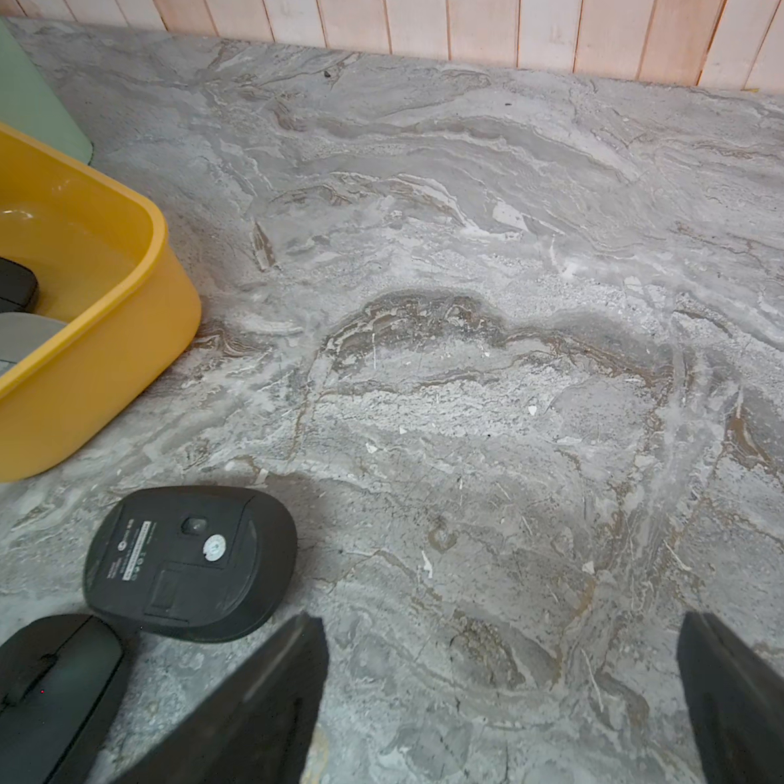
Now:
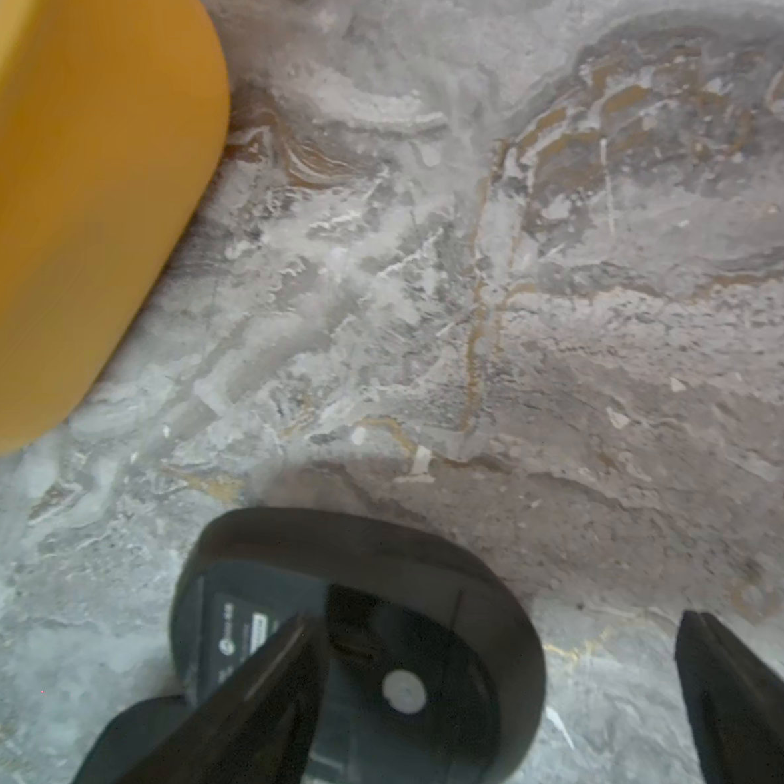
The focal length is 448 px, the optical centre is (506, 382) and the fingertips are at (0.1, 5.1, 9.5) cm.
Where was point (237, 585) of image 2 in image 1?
[139, 510]
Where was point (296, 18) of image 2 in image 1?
[242, 297]
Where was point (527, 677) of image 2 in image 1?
[284, 543]
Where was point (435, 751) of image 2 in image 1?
[223, 580]
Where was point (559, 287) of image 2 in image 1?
[346, 391]
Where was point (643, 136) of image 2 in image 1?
[391, 331]
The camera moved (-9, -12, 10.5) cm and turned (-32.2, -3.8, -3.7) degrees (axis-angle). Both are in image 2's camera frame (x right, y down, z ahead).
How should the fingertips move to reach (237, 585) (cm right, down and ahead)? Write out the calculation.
In image 1: (139, 510)
Lens distortion: small
Without the rotation = (139, 510) rotated by (32.2, 3.8, 3.7) degrees = (182, 229)
Disparity in y = 229 - 585 = -356 px
Pixels from centre = 229 - 382 = -153 px
Depth = (focal length × move down - pixels from centre × move ahead) / disparity = (448 × (-12) - (-153) × 10.5) / (-356) = (-5376 - (-1606.5)) / (-356) = -3769.5 / (-356) = 10.6 cm
Right of the camera ≈ -6.3 cm
Down from the camera ≈ 4.5 cm
Offset = (right, down, depth) - fingertips = (-6.3, 4.5, 10.6) - (0.1, 5.1, 9.5) = (-6.4, -0.6, 1.1) cm
Between the fingers? no
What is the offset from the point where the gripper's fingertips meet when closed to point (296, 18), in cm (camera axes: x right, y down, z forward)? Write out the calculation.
In image 1: (242, 297)
Lens distortion: small, but non-square pixels can throw off triangulation
Estimated depth ≈ 13.1 cm
Right of the camera ≈ -6.1 cm
Down from the camera ≈ -9.9 cm
Offset = (right, down, depth) - fingertips = (-6.1, -9.9, 13.1) - (0.1, 5.1, 9.5) = (-6.2, -15.0, 3.6) cm
Between the fingers? no
